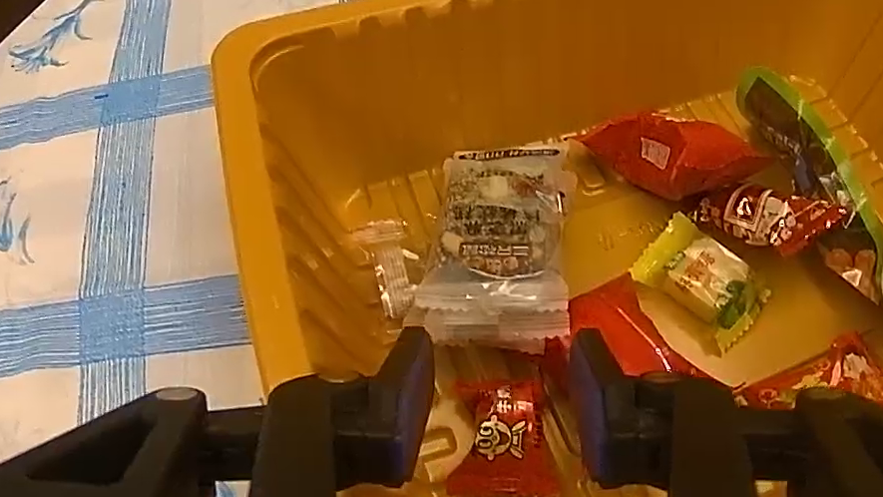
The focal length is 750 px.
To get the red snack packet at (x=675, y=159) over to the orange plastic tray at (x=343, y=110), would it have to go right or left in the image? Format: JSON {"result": "left"}
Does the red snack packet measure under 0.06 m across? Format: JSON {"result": true}
